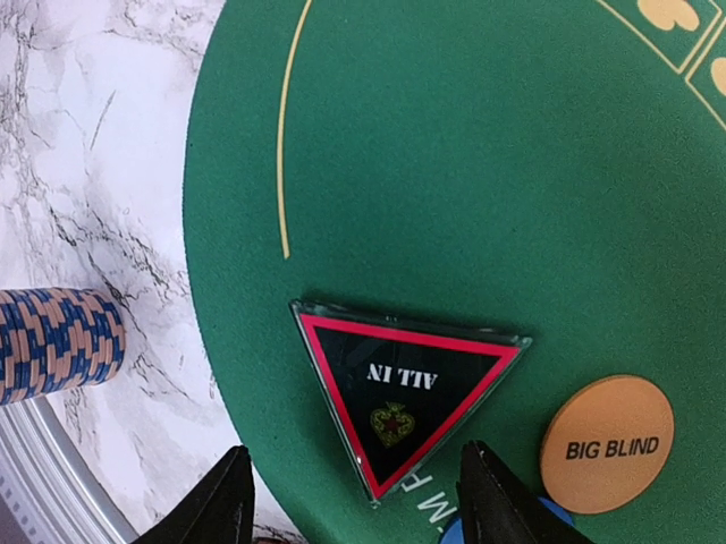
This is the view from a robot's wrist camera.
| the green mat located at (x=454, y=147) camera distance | 4 inches. |
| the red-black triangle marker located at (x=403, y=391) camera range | 4 inches. |
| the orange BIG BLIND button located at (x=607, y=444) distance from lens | 4 inches. |
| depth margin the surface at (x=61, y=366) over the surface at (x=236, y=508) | 1 inch. |
